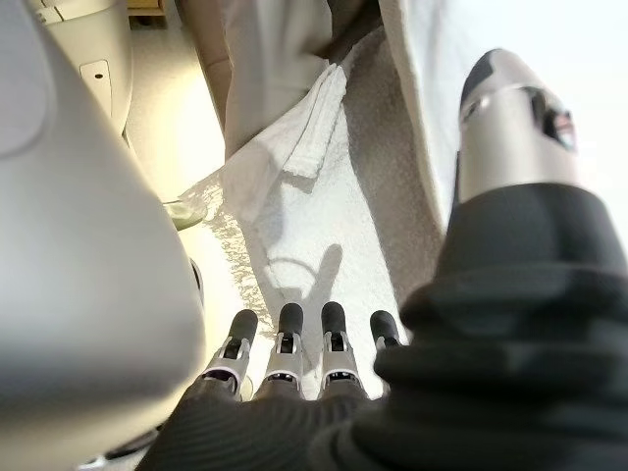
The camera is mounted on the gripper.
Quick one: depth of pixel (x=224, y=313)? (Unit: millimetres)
Pixel (x=224, y=313) sits about 560 mm away.
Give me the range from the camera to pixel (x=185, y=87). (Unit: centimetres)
Close to 71.6 cm.
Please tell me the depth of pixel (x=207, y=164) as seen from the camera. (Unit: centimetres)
66.2 cm, roughly.
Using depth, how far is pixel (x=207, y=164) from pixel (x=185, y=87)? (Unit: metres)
Close to 0.211 m.
